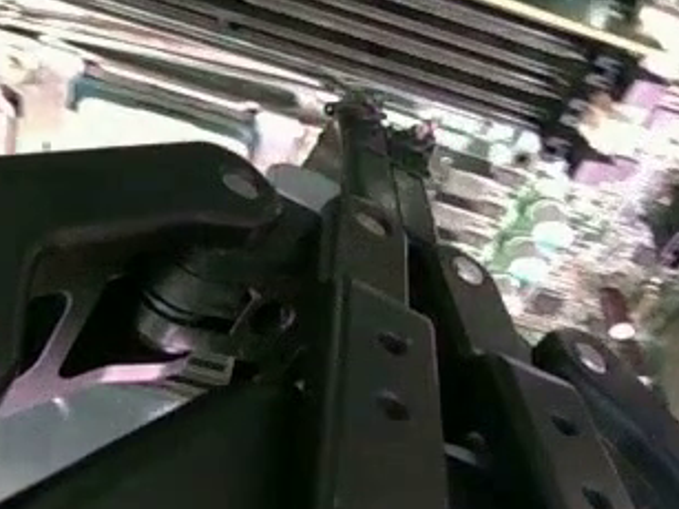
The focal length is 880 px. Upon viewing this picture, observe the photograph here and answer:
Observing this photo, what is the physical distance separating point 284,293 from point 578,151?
0.09 metres

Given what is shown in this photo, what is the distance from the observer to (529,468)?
8.6cm

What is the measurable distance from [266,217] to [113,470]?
46mm

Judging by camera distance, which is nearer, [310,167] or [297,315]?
[297,315]

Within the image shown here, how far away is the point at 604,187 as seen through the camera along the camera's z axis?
0.20 m

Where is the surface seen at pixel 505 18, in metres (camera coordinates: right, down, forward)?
(0.032, -0.046, 0.172)

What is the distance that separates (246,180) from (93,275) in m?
0.03

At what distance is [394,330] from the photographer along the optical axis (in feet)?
0.31

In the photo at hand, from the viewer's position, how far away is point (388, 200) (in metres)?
0.13

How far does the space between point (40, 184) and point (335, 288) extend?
1.32 inches

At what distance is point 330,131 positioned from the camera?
5.79 inches

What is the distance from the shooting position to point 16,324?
0.07 metres

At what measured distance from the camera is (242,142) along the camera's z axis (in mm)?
194

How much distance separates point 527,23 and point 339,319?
10.3 cm

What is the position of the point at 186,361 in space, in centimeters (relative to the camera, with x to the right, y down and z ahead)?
(-1.9, 1.3, 10.8)

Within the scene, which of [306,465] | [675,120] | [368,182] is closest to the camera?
[306,465]

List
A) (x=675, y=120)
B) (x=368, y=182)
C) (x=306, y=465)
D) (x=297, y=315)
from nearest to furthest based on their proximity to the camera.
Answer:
1. (x=306, y=465)
2. (x=297, y=315)
3. (x=368, y=182)
4. (x=675, y=120)

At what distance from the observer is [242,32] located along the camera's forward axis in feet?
0.59

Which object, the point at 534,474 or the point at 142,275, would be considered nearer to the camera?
the point at 534,474

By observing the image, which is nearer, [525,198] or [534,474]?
[534,474]

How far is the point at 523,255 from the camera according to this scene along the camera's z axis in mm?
212

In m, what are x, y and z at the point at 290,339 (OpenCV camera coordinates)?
(-0.006, 0.010, 0.103)

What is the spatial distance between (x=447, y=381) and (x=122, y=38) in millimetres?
112
